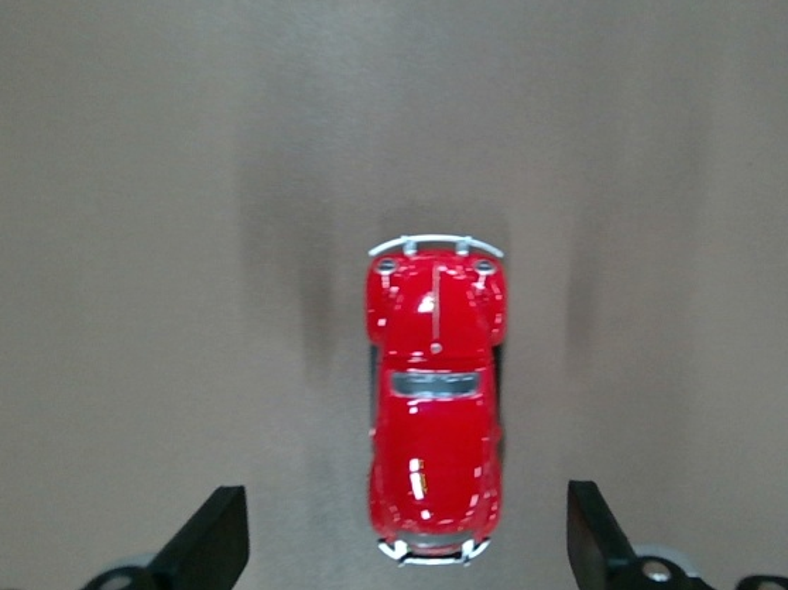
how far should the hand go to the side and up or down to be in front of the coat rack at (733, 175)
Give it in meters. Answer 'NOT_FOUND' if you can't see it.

NOT_FOUND

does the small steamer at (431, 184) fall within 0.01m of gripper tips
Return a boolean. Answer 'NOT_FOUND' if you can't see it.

NOT_FOUND

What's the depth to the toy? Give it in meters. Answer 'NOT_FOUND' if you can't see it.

0.166m.

